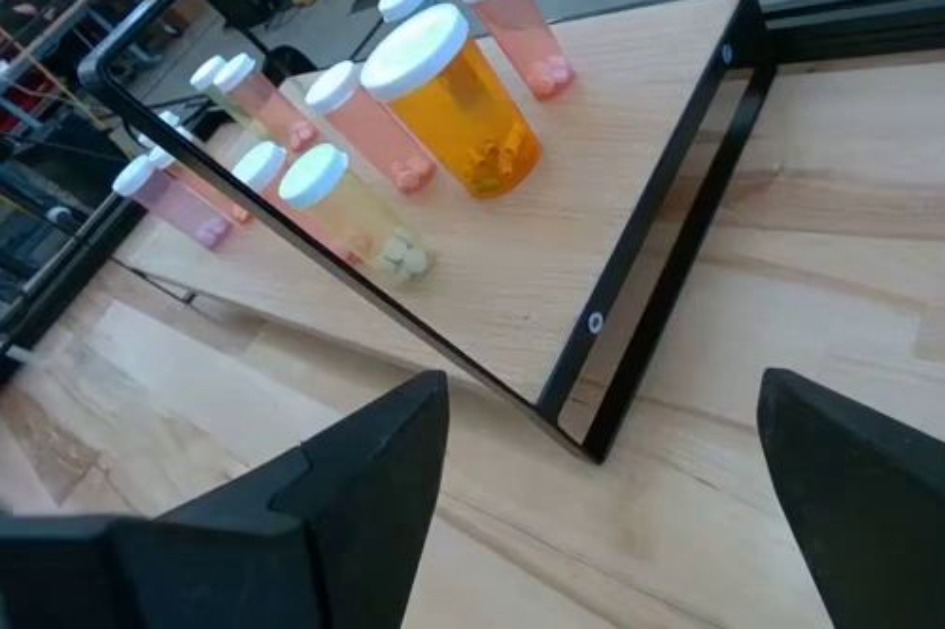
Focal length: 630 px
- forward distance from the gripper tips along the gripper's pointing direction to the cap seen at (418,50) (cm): 11.5
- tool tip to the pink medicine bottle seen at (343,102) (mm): 176
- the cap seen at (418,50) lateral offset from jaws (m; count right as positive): -0.049
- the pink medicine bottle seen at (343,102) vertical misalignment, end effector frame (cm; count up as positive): 3.9
